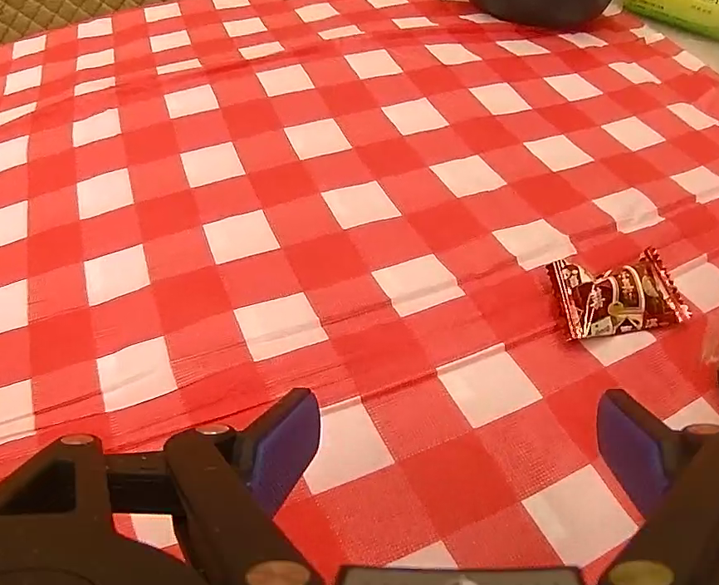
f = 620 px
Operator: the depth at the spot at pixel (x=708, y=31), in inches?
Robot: 16.8
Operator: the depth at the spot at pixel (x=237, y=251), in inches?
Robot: 9.9
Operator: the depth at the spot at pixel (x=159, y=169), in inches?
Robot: 11.4
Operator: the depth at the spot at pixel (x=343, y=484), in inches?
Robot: 7.2
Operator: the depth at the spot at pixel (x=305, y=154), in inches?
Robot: 11.7
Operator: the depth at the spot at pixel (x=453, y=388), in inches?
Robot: 8.1
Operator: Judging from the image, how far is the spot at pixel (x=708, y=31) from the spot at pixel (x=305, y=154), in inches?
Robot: 14.8
